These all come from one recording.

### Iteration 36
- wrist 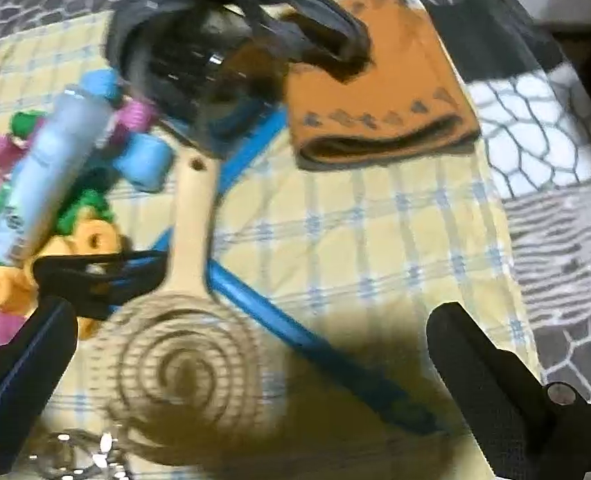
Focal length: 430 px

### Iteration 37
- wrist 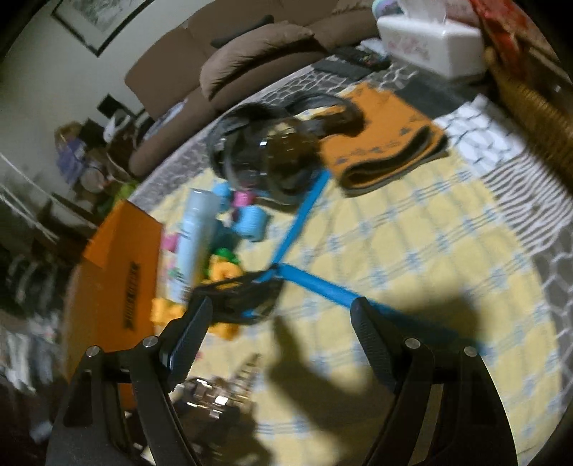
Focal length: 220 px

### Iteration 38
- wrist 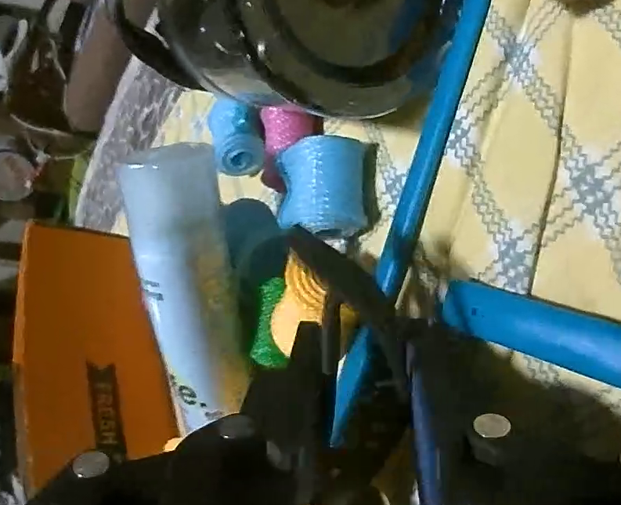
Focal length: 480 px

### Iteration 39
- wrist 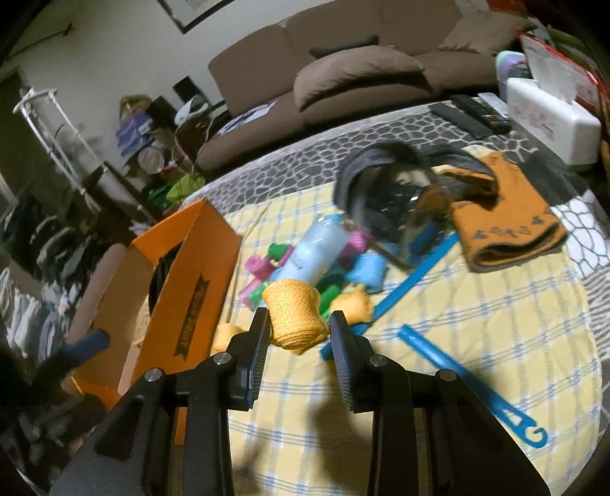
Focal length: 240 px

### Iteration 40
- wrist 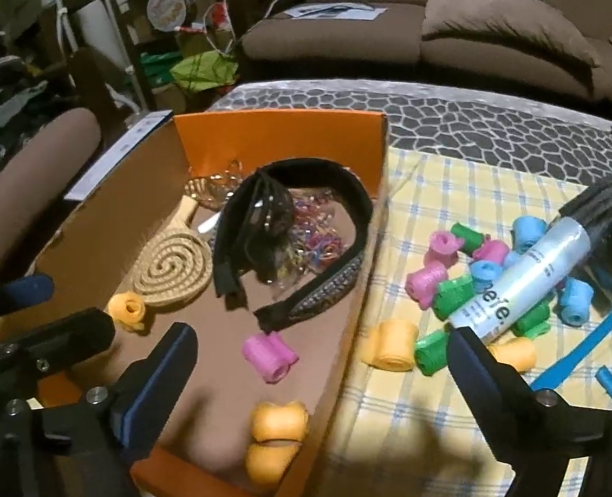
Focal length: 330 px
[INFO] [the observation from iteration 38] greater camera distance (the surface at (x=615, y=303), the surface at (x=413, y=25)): the surface at (x=413, y=25)
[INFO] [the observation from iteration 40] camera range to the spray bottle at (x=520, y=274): 7 inches
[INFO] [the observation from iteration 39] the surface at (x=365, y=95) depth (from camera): 28 inches
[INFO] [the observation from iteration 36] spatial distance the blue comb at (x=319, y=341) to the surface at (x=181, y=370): 3 inches
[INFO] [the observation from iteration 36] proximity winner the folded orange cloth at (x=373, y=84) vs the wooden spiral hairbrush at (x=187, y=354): the wooden spiral hairbrush
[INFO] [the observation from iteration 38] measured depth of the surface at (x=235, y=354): 7 inches
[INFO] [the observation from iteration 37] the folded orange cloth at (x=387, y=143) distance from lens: 6 inches
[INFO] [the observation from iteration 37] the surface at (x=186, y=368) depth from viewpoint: 3 inches
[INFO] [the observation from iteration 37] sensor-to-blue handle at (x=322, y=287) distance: 6 inches
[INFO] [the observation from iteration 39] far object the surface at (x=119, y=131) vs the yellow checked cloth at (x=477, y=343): the surface at (x=119, y=131)
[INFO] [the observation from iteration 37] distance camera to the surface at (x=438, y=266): 5 inches
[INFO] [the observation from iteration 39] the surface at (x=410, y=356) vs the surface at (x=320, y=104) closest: the surface at (x=410, y=356)
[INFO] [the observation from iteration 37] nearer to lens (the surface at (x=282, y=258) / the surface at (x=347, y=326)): the surface at (x=347, y=326)
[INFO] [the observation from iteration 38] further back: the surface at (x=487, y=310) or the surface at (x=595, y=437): the surface at (x=487, y=310)
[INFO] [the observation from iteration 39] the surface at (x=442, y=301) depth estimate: 7 inches
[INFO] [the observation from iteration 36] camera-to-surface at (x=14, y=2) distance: 13 inches
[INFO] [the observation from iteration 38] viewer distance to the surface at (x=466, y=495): 3 inches
